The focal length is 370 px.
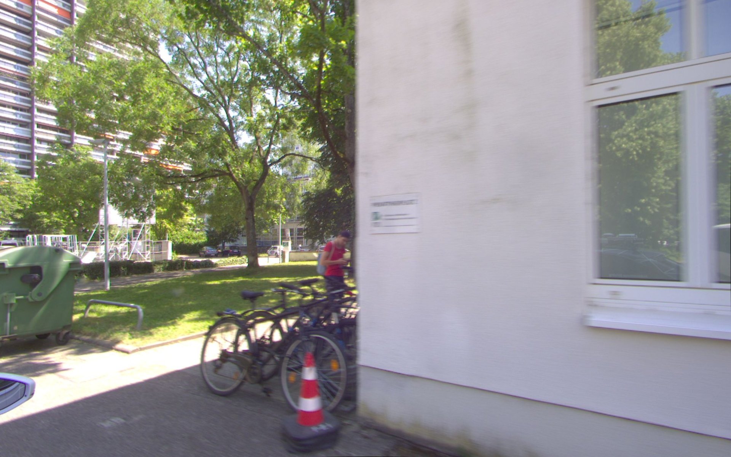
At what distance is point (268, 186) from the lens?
2444 centimetres

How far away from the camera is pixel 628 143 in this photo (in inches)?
111

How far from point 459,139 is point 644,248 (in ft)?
5.22

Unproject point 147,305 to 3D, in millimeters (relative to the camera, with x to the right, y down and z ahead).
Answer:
(-4859, 1505, 8328)

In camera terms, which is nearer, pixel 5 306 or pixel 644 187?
pixel 644 187

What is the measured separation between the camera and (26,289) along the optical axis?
5175 millimetres

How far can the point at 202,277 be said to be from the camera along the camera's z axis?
15762 millimetres

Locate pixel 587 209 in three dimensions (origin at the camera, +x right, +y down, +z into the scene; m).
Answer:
(1.28, -0.14, 2.16)

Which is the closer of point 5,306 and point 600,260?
point 600,260

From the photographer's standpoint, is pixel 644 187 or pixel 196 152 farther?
pixel 196 152

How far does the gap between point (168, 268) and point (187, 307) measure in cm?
1484

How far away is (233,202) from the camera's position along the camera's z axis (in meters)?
21.6

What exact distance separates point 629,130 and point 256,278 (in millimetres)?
13438

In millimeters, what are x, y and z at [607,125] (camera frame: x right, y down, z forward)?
(1839, -807, 2844)

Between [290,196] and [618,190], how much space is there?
76.2 ft

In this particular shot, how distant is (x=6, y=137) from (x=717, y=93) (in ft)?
313

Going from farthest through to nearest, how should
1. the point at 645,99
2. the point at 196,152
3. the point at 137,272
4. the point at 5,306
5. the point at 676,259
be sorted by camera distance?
the point at 137,272 → the point at 196,152 → the point at 5,306 → the point at 676,259 → the point at 645,99

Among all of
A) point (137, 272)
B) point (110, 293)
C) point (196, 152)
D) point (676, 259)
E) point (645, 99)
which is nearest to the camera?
point (645, 99)

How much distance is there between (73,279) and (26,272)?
56 centimetres

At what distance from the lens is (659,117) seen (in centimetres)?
272

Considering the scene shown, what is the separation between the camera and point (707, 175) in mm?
2217

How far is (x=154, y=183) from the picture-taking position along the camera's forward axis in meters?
16.2

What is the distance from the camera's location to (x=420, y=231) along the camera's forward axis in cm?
273
